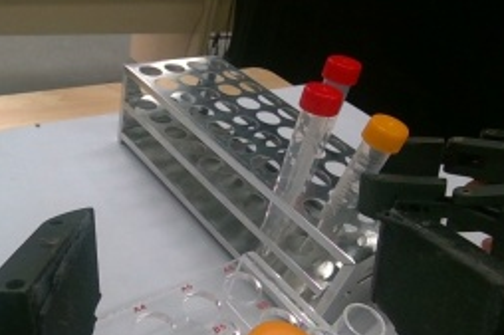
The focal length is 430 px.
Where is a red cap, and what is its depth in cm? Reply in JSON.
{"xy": [322, 98], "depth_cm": 21.9}
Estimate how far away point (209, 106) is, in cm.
32.1
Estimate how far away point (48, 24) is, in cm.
146.9
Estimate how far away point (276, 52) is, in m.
1.40
